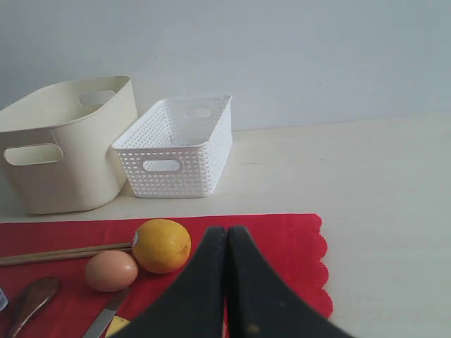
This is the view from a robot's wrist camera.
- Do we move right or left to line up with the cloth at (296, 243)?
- Right
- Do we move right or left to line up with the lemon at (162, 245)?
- Left
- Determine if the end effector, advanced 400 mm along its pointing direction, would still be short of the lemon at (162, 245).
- Nope
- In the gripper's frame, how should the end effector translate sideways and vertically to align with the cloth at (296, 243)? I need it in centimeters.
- Right 8.2 cm, then down 15.6 cm
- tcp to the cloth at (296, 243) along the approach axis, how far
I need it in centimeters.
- 23.0 cm
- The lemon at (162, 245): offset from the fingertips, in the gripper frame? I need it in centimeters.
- Left 6.2 cm, then down 13.8 cm, then forward 20.2 cm
